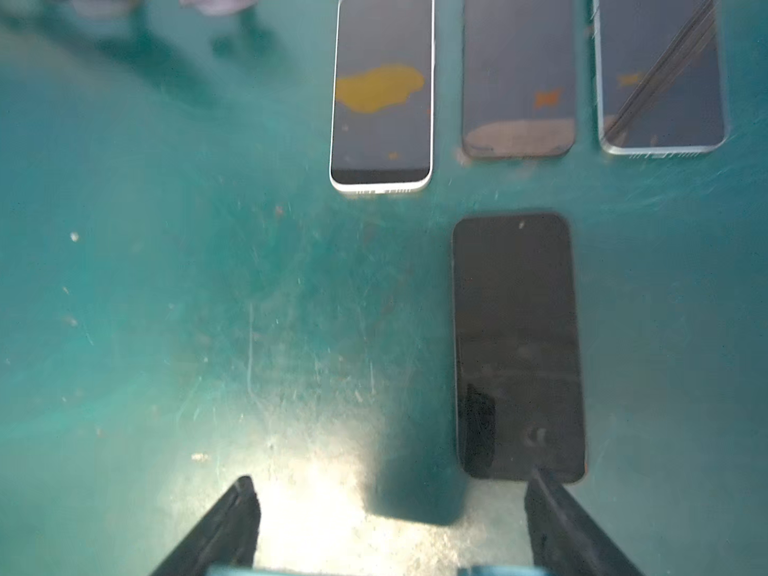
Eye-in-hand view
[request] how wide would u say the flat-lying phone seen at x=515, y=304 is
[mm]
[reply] 71mm
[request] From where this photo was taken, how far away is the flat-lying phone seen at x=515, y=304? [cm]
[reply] 21.5cm
